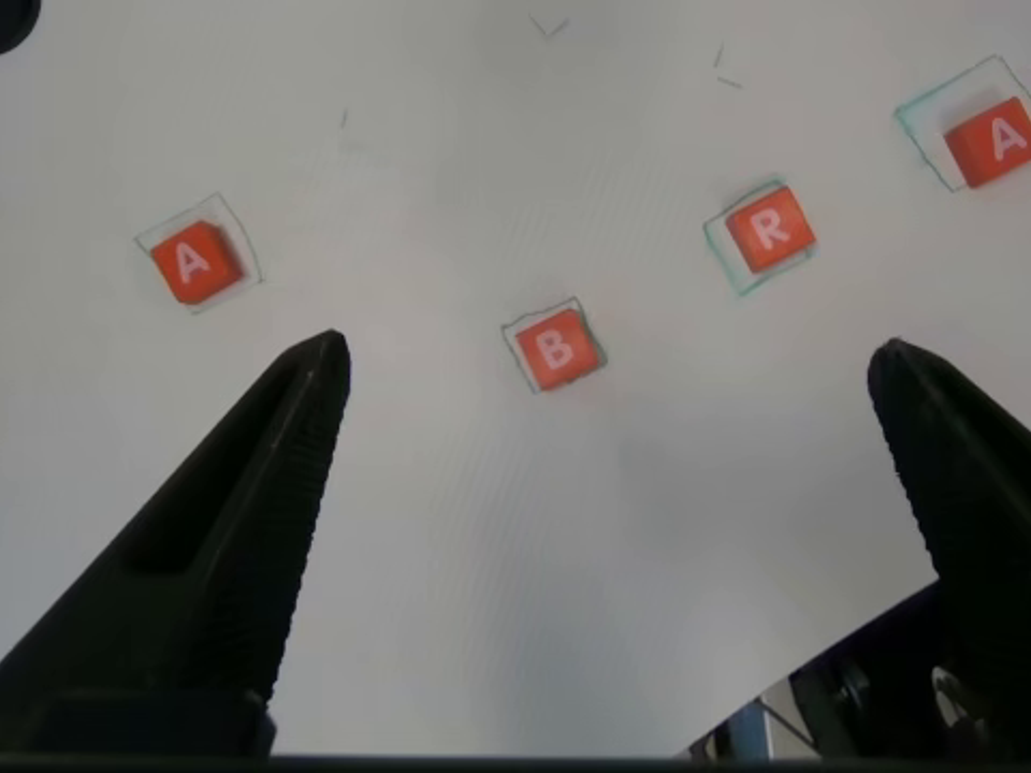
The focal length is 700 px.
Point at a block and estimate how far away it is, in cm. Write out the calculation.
Location: (995, 142)
Edge pixels: (980, 114), (1008, 171)
Size in the image = sqrt((1008 - 980)^2 + (171 - 114)^2) = 64 px
Actual size: about 2.9 cm
Depth = focal length * actual size / size in the image = 700 * 2.9 / 64 = 31.7 cm
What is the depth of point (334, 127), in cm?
34.1
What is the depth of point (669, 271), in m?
0.335
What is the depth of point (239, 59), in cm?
34.3
